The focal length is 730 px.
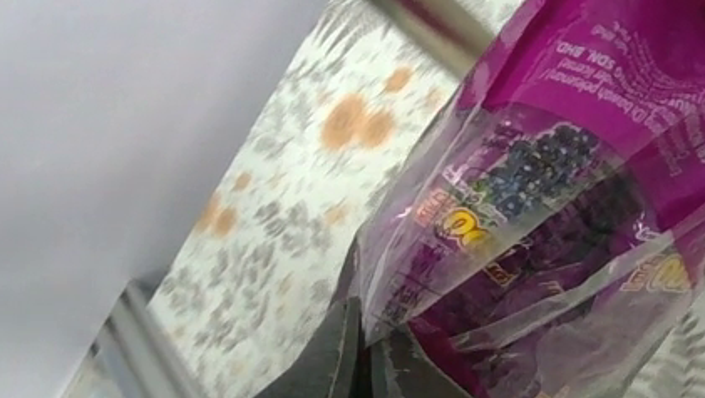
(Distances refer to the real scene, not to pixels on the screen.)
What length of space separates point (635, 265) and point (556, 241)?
0.65 inches

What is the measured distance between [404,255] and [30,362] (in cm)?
63.8

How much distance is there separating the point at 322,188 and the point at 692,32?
0.405 meters

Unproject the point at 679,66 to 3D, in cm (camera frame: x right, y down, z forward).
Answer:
(5.8, -2.4, 12.8)

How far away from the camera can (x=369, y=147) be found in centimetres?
50.9

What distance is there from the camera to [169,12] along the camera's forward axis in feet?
2.030

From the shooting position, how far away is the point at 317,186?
1.753 feet

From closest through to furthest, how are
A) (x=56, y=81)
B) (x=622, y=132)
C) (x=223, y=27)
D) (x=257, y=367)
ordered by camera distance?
(x=622, y=132)
(x=257, y=367)
(x=56, y=81)
(x=223, y=27)

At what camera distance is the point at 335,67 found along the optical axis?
1.908ft

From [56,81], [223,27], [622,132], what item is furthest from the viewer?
[223,27]

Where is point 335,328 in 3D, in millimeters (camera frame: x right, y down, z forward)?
(-3, 22, 123)

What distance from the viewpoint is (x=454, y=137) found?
13.0cm

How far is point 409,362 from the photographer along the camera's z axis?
0.346 ft

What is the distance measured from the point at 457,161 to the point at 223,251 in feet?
1.592

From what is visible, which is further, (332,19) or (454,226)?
(332,19)

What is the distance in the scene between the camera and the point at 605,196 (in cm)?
12.5

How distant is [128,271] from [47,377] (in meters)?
0.126

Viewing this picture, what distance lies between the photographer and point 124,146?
2.100ft

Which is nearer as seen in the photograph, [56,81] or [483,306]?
[483,306]

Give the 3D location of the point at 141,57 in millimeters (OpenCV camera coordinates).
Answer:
(-178, -119, 621)

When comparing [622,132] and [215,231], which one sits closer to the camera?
[622,132]

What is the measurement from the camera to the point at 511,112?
0.413 feet

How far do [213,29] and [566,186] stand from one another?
56.2 cm
